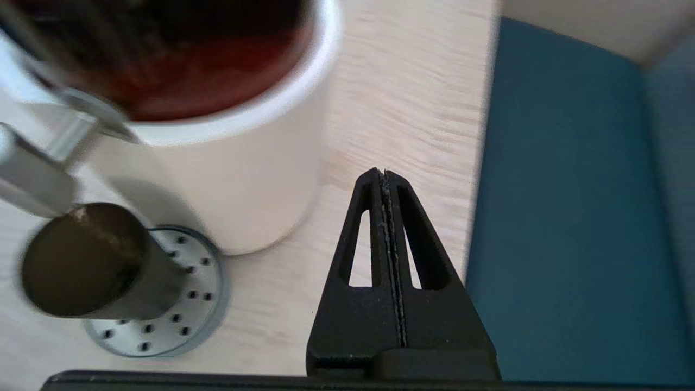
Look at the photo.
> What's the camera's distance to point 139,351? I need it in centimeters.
30.0
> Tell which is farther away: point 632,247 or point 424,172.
point 632,247
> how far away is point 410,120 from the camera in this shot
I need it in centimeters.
49.9
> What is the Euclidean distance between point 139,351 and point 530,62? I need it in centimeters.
113.0
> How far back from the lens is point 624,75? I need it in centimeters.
102.8
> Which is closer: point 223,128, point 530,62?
point 223,128
